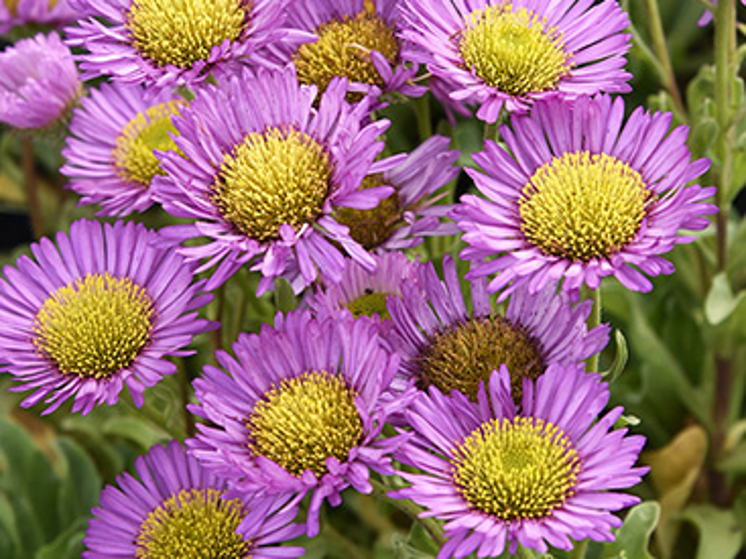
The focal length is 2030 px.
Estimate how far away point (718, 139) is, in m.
0.37
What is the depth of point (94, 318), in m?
0.32
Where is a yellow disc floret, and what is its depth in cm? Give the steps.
Position in the image: (584, 206)
Edges: (521, 218), (651, 194)
Span in the image = √((651 − 521)² + (218 − 194)²) = 132 px
Real span ≈ 2.0 cm
Distance from the camera = focal length × real span / span in the image = 2030 × 2.0 / 132 = 30.8 cm
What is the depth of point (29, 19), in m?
0.40
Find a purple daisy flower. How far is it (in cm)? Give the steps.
Position in the image: (582, 198)
Edges: (458, 224), (710, 163)
Span in the image = √((710 − 458)² + (224 − 163)²) = 259 px
Real span ≈ 3.9 cm
Distance from the camera = focal length × real span / span in the image = 2030 × 3.9 / 259 = 30.6 cm
